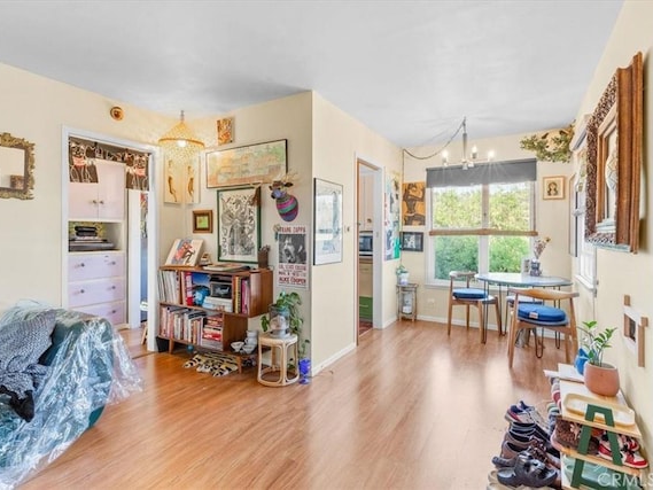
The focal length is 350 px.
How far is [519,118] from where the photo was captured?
3832mm

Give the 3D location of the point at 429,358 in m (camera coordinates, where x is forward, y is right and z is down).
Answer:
(3.54, 1.03, 1.14)

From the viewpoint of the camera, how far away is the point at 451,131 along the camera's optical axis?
14.0 feet

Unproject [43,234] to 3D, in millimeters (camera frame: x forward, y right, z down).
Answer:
(2790, -2269, -82)

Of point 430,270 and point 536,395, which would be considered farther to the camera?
point 430,270

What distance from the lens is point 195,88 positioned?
303 centimetres

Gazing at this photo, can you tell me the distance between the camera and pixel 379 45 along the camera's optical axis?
2.35m

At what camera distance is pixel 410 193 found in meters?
5.12

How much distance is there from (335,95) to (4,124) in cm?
259

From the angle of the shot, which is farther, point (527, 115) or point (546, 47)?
point (527, 115)

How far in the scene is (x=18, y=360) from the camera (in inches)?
74.6

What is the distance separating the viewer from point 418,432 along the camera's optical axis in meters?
2.22

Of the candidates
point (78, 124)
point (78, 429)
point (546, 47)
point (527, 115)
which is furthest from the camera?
point (527, 115)

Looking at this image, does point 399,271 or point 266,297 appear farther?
point 399,271

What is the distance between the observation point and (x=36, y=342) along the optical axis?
1952 mm

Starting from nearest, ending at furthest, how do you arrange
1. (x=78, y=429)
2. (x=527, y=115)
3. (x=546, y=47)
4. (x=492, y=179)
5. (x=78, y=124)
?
(x=78, y=429) < (x=546, y=47) < (x=78, y=124) < (x=527, y=115) < (x=492, y=179)

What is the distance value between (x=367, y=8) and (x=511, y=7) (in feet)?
2.64

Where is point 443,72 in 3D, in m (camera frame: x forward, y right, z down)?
(2.75, 0.91, -1.34)

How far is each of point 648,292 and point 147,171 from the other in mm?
3985

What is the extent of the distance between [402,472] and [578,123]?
3.52m

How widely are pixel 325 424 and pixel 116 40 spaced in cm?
285

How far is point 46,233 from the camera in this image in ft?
9.22

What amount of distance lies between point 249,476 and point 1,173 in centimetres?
274
